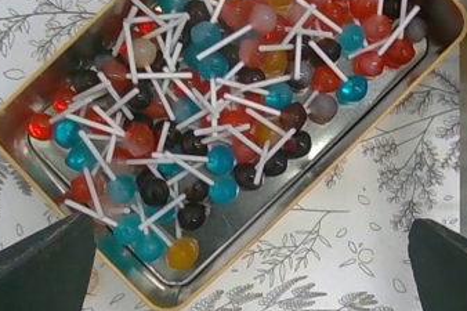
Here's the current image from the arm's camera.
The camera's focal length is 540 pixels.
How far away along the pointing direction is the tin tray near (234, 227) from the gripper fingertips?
7.1 centimeters

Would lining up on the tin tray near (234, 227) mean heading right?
no

